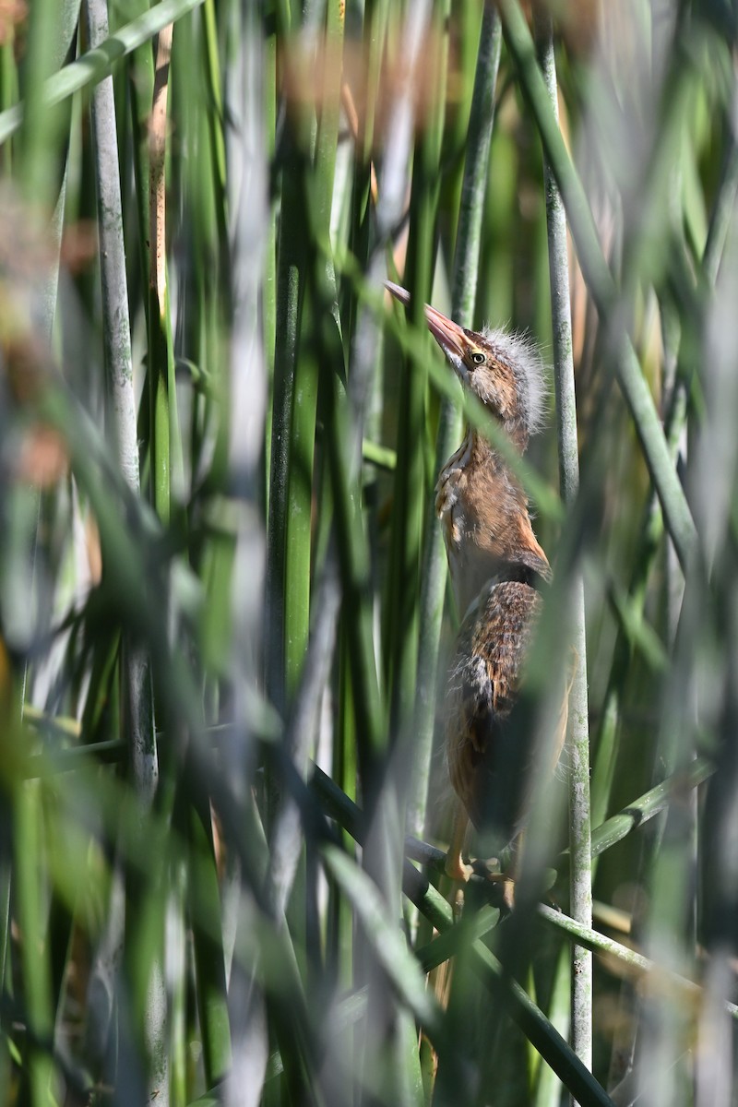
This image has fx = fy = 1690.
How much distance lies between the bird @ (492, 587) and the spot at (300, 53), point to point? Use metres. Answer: around 0.255 m
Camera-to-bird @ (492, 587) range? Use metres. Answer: around 0.656 m
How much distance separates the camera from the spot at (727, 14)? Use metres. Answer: around 0.413 m
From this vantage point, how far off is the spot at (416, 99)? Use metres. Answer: around 0.578 m
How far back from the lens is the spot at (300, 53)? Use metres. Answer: around 0.460 m
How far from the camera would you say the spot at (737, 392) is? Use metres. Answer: around 0.407 m
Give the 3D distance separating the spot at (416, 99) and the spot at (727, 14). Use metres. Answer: around 0.182 m
